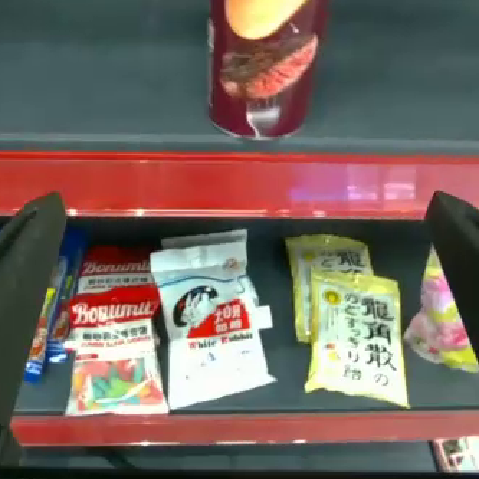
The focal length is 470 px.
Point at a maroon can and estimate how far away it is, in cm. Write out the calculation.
Pixel: (269, 45)
Opposite edges: (212, 52), (318, 52)
Apparent span = 318 - 212 = 106 px
Real span ~ 6.0 cm
Depth = focal length * real span / apparent span = 470 * 6.0 / 106 = 26.6 cm
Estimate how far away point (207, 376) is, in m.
0.605
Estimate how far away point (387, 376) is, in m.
0.616
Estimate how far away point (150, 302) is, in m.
0.640
